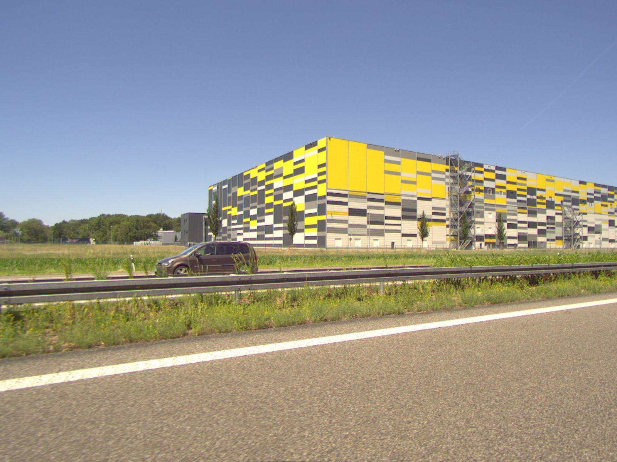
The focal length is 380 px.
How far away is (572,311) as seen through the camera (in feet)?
27.1

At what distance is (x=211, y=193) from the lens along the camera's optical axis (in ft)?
232

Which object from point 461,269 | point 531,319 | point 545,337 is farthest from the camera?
point 461,269

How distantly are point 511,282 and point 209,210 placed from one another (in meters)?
55.8

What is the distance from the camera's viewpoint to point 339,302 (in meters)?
8.00

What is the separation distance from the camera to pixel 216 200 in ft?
208

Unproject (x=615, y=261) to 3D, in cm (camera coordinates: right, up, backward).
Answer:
(1303, -123, -1680)

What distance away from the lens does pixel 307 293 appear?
8773 mm

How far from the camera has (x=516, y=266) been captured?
1279 cm

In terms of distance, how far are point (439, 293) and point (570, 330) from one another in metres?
3.01

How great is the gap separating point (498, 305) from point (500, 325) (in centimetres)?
199

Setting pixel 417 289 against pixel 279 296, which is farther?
pixel 417 289

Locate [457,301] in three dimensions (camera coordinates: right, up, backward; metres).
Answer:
(3.48, -1.59, -9.06)

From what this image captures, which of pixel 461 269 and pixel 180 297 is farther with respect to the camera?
pixel 461 269

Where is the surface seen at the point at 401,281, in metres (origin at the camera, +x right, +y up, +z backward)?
(2.92, -1.53, -12.16)

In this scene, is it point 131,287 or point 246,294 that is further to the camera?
point 246,294

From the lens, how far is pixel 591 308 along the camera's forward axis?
859 cm

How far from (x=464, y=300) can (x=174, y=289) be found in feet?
21.0

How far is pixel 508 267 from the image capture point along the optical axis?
12602mm

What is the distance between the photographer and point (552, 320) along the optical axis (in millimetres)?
7262

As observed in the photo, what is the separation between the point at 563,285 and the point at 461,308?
5503 mm

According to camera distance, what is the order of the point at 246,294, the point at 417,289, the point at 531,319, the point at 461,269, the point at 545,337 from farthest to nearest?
1. the point at 461,269
2. the point at 417,289
3. the point at 246,294
4. the point at 531,319
5. the point at 545,337

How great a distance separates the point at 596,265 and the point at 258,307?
14053 mm
